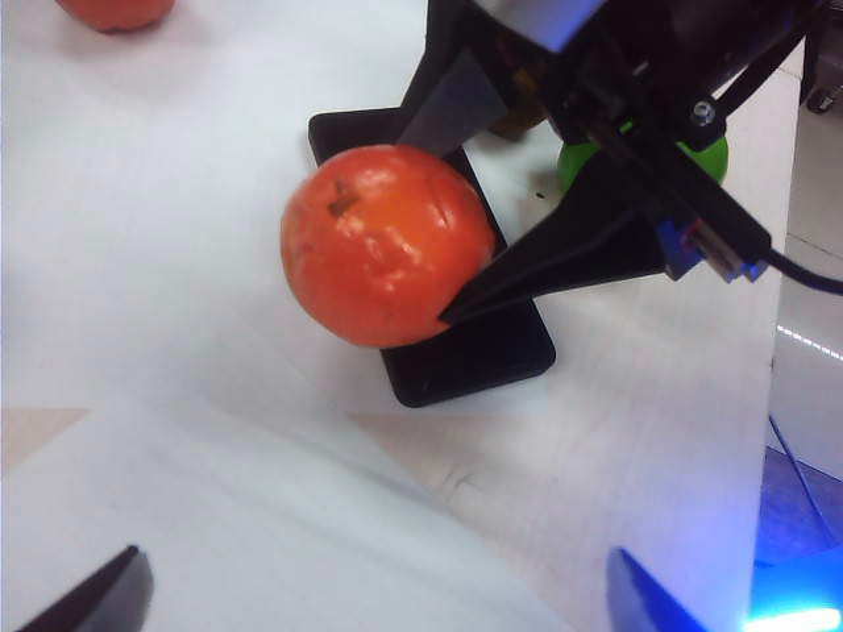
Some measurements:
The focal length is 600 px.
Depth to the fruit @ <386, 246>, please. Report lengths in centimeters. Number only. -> 19.2
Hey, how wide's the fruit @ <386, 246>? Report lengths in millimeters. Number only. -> 66
